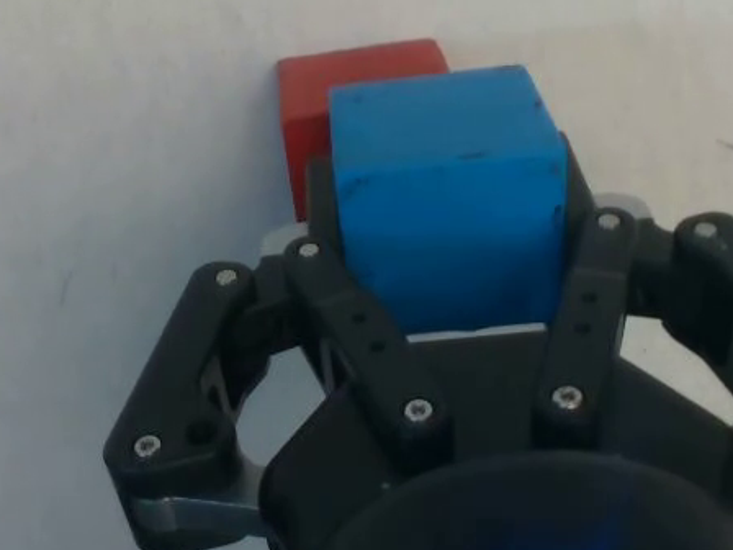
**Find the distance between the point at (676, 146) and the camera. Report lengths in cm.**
33.3 centimeters

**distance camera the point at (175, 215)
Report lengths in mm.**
329 millimeters

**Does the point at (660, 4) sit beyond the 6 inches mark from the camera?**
yep

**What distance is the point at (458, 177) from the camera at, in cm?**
19.2 centimeters

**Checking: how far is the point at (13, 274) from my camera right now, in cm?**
33.5 centimeters

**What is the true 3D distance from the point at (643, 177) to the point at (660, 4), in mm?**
57 millimeters

